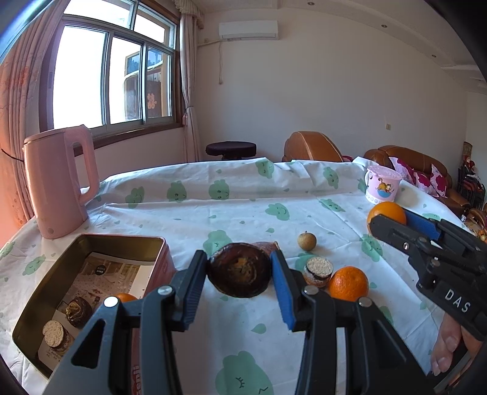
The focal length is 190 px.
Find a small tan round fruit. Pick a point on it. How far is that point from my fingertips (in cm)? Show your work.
Where the fingertips would meet: pixel (237, 256), depth: about 13.1 cm
Small tan round fruit: pixel (306, 240), depth: about 24.0 cm
Forward = object depth - fingertip depth = 24.0 - 13.1 = 10.9 cm
Right of the fingertips: about 9.4 cm
Down from the fingertips: about 1.0 cm
Distance = sqrt(forward^2 + right^2 + down^2) = sqrt(10.9^2 + 9.4^2 + 1.0^2) = 14.4 cm
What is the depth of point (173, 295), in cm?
7.5
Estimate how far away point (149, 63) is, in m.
1.371
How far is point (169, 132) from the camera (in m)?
1.898
